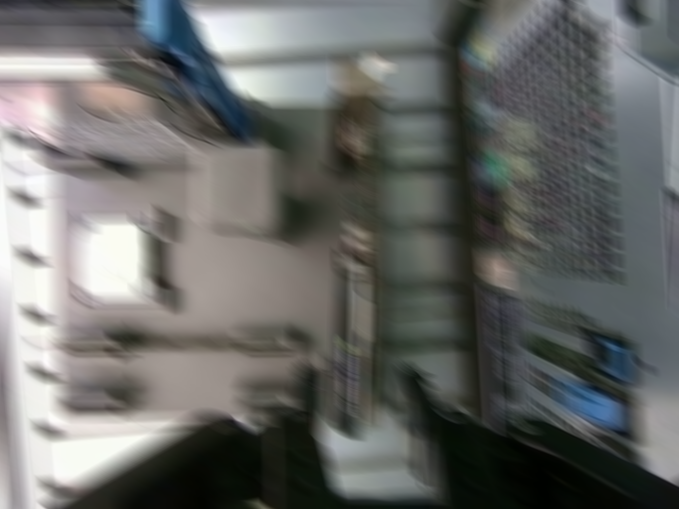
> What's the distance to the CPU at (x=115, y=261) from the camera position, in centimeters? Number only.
26.0
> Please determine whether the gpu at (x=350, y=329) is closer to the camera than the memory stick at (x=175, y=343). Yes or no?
Yes
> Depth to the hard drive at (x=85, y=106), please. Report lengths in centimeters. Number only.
15.8
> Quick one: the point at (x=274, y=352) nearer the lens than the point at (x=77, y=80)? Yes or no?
No
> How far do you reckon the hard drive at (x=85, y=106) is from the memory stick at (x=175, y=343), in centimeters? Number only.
15.7
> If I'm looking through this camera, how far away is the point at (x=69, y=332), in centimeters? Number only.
27.4
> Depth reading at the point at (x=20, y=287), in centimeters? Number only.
28.1
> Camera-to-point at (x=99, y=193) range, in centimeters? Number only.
27.4
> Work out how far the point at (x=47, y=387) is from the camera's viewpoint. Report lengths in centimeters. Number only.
28.3
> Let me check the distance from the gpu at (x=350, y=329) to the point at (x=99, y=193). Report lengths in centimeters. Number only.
19.4
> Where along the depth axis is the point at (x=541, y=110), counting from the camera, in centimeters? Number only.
18.3
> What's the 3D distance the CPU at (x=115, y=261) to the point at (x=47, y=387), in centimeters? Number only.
10.8
